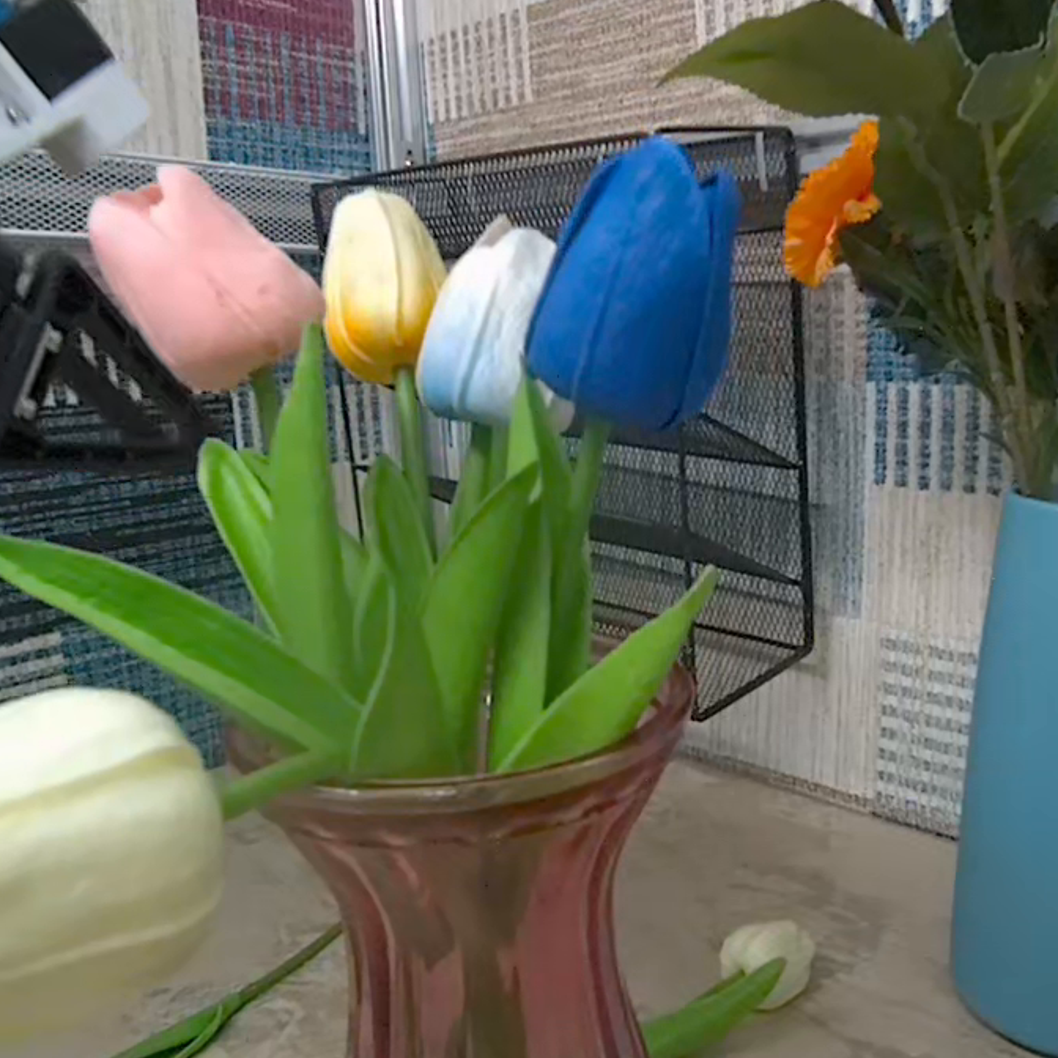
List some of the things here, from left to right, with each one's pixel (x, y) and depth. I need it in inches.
- yellow tulip: [383, 270], 10.2 in
- white tulip: [471, 367], 8.3 in
- blue tulip: [632, 320], 7.1 in
- orange flower: [838, 196], 18.2 in

